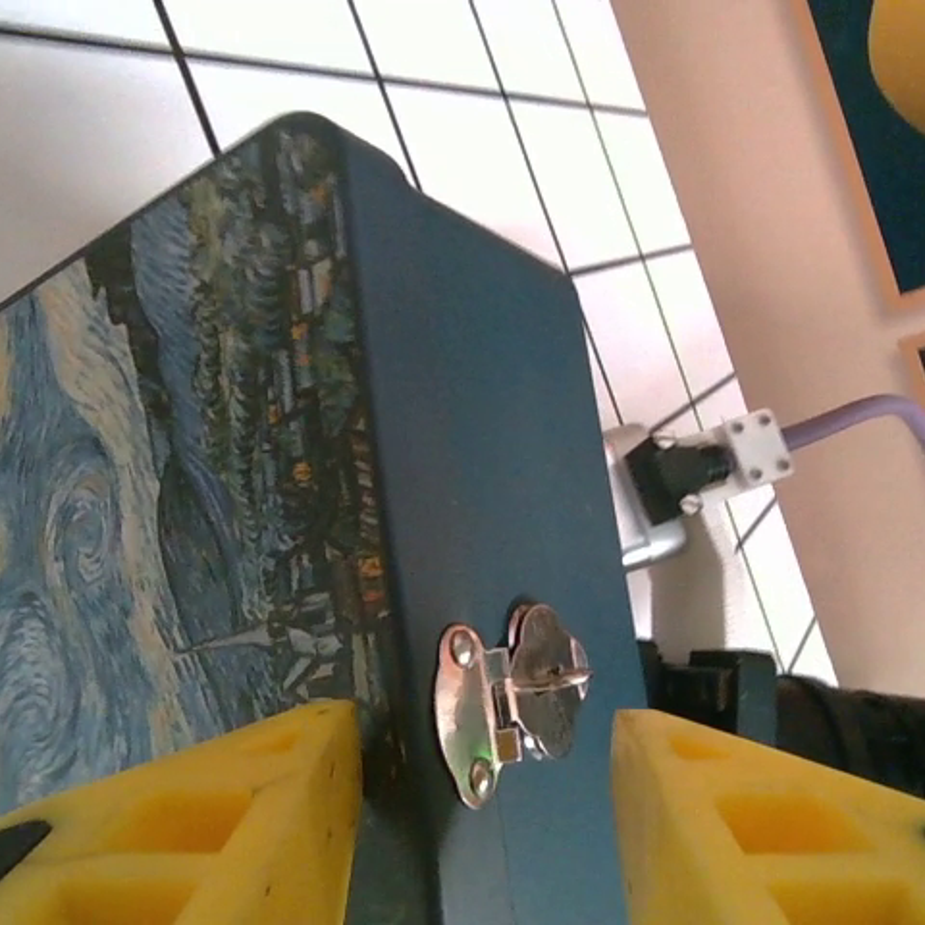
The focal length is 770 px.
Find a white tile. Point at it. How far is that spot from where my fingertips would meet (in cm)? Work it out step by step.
Where the fingertips would meet: pixel (485, 744), depth ≈ 9.4 cm
White tile: pixel (561, 135), depth ≈ 44.3 cm
Forward = object depth - fingertip depth = 44.3 - 9.4 = 34.9 cm
Right of the fingertips ≈ 5.0 cm
Down from the fingertips ≈ -22.7 cm
Total distance = √(forward² + right² + down²) = √(34.9² + 5.0² + (-22.7)²) = 41.9 cm
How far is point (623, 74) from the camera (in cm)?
53.4
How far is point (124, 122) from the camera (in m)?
0.230
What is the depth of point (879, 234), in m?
0.547
